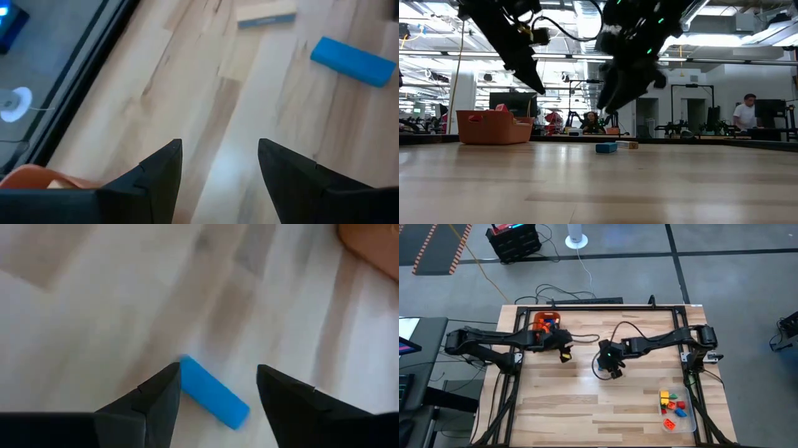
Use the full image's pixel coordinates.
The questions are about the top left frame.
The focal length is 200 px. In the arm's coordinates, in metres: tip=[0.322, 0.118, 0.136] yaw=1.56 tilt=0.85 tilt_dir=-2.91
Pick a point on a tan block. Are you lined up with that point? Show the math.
Tan block: pixel (266, 14)
Spot straight below the gripper: (241, 181)
Error right in the picture ≈ 0.054 m
Error up in the picture ≈ 0.203 m
Picture right, in the arm's axes = (cos(yaw), sin(yaw)) = (cos(1.56), sin(1.56)) = (0.011, 1.000)
Picture up, in the arm's axes = (-sin(yaw), cos(yaw)) = (-1.000, 0.011)
Move = error right × picture right + error up × picture up = 0.054 × (0.011, 1.000) + 0.203 × (-1.000, 0.011) = (-0.202, 0.056) m
New position = tip + move = (0.322, 0.118) + (-0.202, 0.056) = (0.120, 0.174) m
Distance to move = √((-0.202)² + 0.056²) = 0.210 m
Lined up (within 0.02 m)? 0.210 ≥ 0.02, so no
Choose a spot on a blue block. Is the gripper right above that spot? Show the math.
Blue block: pixel (352, 59)
Spot straight below the gripper: (241, 181)
Error right in the picture ≈ 0.130 m
Error up in the picture ≈ 0.114 m
Picture right, in the arm's axes = (cos(yaw), sin(yaw)) = (cos(1.56), sin(1.56)) = (0.011, 1.000)
Picture up, in the arm's axes = (-sin(yaw), cos(yaw)) = (-1.000, 0.011)
Move = error right × picture right + error up × picture up = 0.130 × (0.011, 1.000) + 0.114 × (-1.000, 0.011) = (-0.113, 0.131) m
New position = tip + move = (0.322, 0.118) + (-0.113, 0.131) = (0.209, 0.249) m
Distance to move = √((-0.113)² + 0.131²) = 0.173 m
Lined up (within 0.02 m)? 0.173 ≥ 0.02, so no
